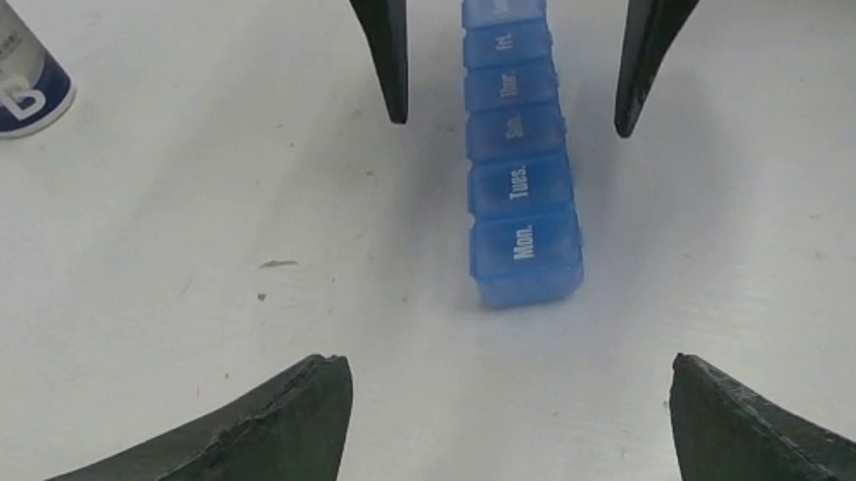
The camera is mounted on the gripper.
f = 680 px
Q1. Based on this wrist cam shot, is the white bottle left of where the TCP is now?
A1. Yes.

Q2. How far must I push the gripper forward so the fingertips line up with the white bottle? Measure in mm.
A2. 208 millimetres.

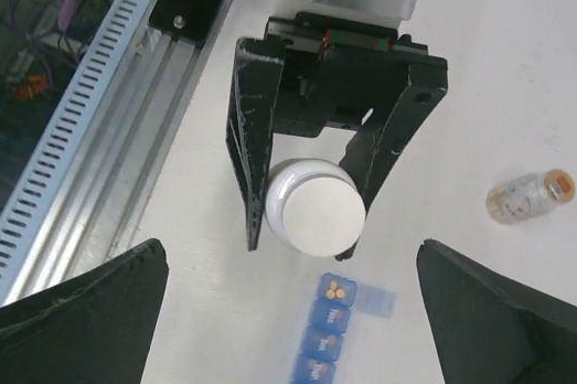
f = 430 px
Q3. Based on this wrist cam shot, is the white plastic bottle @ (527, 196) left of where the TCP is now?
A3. No.

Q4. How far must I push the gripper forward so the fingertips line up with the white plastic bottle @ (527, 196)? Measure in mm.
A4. 226 millimetres.

